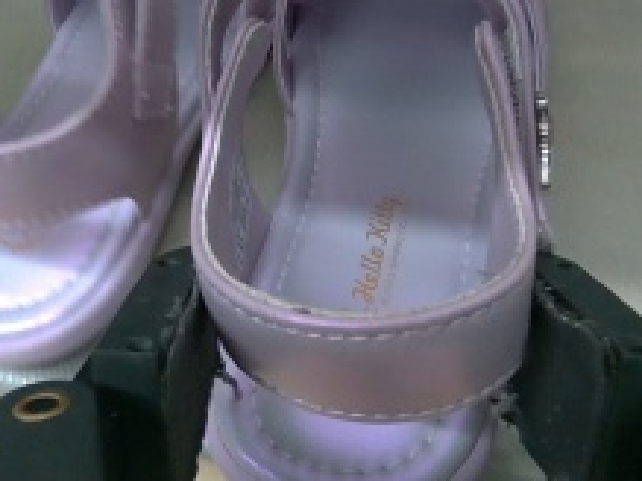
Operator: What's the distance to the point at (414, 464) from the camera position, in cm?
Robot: 9.4cm
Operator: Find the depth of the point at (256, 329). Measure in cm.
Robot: 7.8cm
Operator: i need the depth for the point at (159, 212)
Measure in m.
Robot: 0.153m
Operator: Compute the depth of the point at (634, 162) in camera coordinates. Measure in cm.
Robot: 16.0cm
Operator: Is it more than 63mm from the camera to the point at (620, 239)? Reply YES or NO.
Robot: YES
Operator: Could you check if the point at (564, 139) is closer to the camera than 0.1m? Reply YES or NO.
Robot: NO
